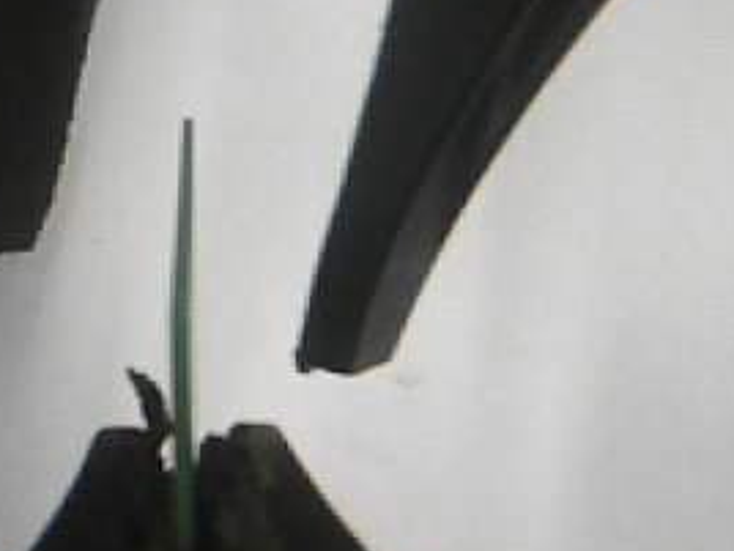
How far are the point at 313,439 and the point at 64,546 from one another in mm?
243

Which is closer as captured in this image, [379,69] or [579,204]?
[379,69]

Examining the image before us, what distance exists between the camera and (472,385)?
33.7cm

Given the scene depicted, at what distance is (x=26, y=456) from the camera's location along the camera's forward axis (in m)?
0.330

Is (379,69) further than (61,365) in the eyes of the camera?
No

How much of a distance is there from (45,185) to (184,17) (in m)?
0.211

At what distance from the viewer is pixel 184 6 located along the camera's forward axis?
1.236 ft

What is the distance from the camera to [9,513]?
0.324m

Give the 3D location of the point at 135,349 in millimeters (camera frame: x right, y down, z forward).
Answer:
(-59, 19, 339)

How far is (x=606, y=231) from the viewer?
1.151 ft

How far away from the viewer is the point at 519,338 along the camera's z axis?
1.119 feet

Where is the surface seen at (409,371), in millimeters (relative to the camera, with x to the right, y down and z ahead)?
(10, 23, 338)

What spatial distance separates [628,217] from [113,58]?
0.144 meters

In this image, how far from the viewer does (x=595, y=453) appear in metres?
0.331

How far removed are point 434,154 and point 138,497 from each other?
0.049 meters

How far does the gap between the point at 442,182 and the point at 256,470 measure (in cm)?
4.1

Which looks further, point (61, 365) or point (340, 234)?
point (61, 365)

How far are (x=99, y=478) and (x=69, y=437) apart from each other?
0.238m

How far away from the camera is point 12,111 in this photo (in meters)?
0.160

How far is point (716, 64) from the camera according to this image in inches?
14.48

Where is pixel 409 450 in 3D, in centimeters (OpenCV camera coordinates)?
(1.0, 4.2, 33.1)
